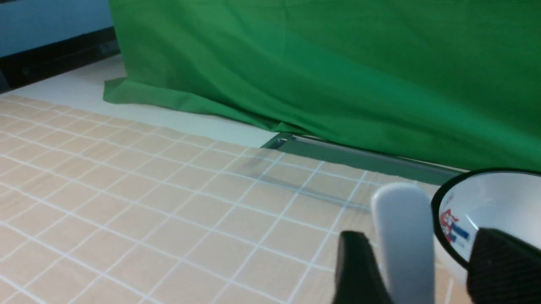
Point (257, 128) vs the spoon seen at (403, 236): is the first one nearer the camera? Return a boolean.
False
